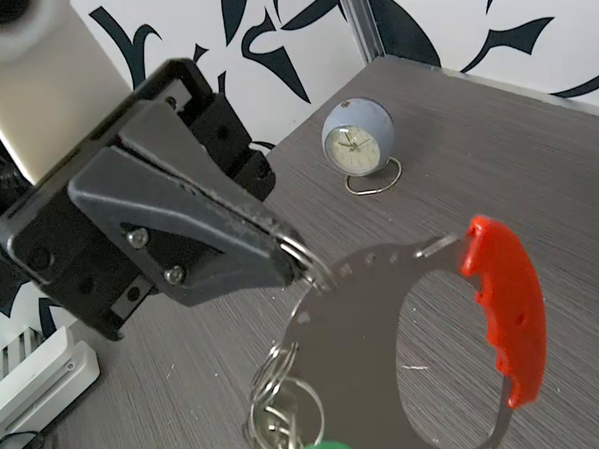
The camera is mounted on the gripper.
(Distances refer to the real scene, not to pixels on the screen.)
### Give an estimate of the distance between the spot at pixel 489,89 and the spot at pixel 367,111.
192mm

### Q: distance between the spot at pixel 533,448 and the spot at pixel 146,11?
660mm

### depth from camera for the spot at pixel 10,428
564mm

### For this image, determine the depth of the spot at pixel 367,111.
547mm

### Tell me the distance from the viewpoint to the spot at pixel 326,27.
799mm

### Estimate the camera's range to the spot at pixel 146,11.
648mm

### Along the viewing direction, how far away is the spot at pixel 489,89?
615mm

